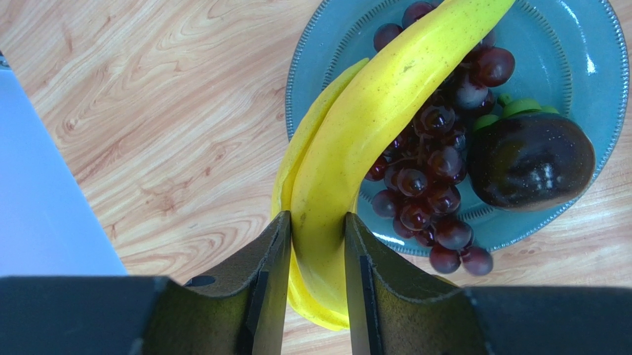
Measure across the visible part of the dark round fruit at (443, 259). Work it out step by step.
Physical size ~ 2.0 cm
Edges: (429, 254), (459, 266)
Size in the image = sqrt((459 - 429)**2 + (266 - 254)**2) = 32 px
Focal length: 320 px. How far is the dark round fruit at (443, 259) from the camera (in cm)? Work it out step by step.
Depth = focal length * physical size / size in the image = 320 * 2.0 / 32 = 20.0 cm
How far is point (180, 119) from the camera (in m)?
0.31
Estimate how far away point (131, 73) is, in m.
0.31
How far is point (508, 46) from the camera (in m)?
0.21
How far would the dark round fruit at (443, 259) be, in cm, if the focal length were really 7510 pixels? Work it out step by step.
Depth = focal length * physical size / size in the image = 7510 * 2.0 / 32 = 469.4 cm
